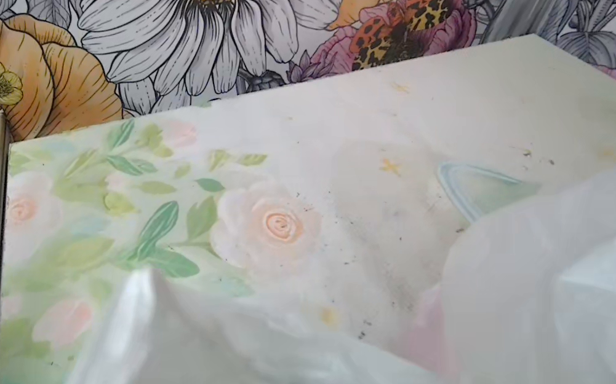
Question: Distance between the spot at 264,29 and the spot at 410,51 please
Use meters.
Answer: I get 0.248 m.

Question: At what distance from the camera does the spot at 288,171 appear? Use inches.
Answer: That's 16.4 in.

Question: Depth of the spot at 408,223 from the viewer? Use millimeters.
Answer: Approximately 400 mm.

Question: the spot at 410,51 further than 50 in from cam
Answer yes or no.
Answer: no

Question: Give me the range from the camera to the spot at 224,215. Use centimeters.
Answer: Maybe 36.6 cm.

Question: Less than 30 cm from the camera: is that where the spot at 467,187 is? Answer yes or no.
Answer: no

